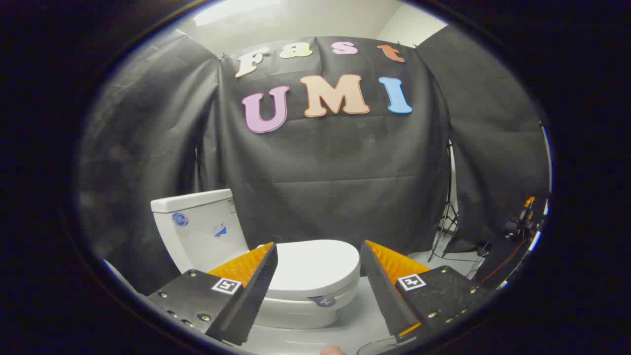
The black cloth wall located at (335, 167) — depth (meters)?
I'd say 0.836 m.
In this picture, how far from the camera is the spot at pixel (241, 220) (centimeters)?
Roughly 91.9 cm.
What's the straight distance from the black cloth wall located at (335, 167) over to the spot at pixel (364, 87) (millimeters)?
Roughly 590 mm.
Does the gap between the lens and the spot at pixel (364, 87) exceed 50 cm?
Yep.
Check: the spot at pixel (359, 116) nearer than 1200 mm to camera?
Yep.
